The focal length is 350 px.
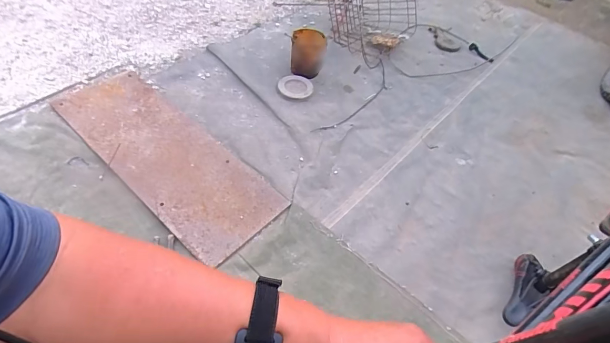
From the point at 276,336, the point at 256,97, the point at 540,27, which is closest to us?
the point at 276,336

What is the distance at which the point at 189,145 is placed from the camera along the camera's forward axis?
0.992m

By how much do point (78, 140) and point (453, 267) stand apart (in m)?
1.027

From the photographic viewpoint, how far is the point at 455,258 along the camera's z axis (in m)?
0.851

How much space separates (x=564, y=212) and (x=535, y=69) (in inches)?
26.49

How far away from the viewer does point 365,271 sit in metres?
0.812

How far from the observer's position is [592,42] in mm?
1444

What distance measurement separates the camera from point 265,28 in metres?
1.467

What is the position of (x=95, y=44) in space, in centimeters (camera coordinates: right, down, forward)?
(-77.8, -47.0, 131.1)

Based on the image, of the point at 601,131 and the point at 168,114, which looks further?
the point at 601,131

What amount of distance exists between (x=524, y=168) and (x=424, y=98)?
0.375 m

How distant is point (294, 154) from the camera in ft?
3.323

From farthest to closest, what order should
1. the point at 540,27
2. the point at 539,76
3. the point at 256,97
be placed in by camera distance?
the point at 540,27 > the point at 539,76 > the point at 256,97

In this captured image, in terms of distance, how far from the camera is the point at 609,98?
1.235m

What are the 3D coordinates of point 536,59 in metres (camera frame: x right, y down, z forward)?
(0.917, -0.442, 1.398)

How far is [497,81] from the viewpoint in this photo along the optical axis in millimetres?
1304

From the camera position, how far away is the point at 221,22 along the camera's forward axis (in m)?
1.486

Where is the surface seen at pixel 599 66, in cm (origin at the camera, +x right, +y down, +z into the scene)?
(111.9, -40.0, 134.1)

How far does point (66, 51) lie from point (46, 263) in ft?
4.339

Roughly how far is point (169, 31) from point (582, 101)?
1.562m

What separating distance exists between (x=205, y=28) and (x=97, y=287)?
1.401 metres

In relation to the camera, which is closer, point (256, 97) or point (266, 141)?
point (266, 141)

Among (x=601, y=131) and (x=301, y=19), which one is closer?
(x=601, y=131)
